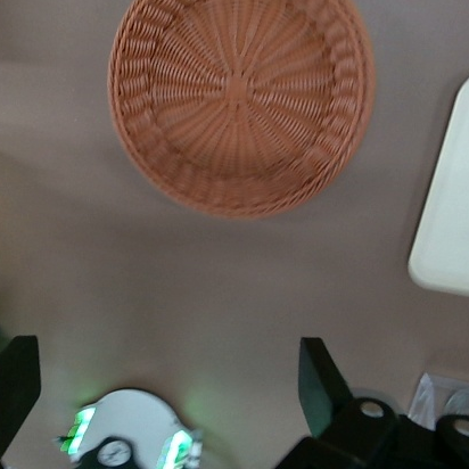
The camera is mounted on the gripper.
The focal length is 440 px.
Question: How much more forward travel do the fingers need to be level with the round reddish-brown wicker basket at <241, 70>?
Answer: 38.2 centimetres.

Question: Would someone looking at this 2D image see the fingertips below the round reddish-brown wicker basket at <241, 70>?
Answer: Yes.

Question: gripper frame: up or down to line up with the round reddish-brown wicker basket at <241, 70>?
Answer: Up.

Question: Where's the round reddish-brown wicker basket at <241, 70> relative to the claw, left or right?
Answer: Right.

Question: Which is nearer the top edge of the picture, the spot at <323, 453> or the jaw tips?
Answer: The jaw tips.

